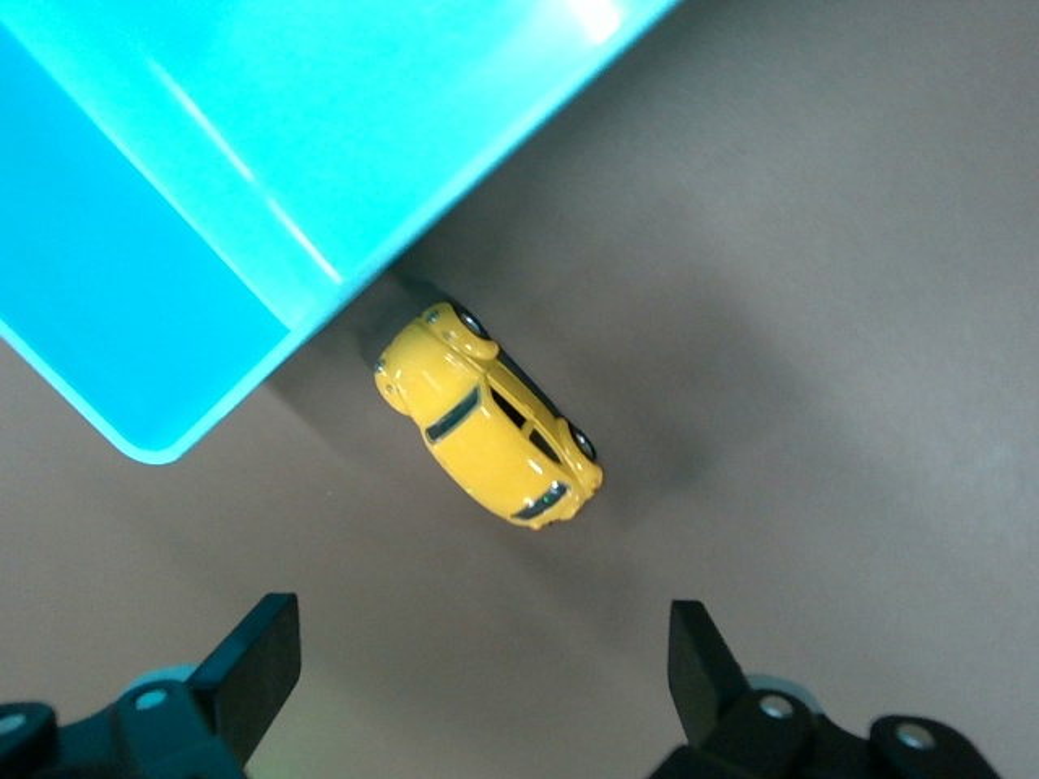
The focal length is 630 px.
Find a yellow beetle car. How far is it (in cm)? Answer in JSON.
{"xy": [487, 417], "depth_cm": 24.4}
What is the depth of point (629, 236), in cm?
24.2
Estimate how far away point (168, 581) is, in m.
0.326
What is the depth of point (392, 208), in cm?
24.8
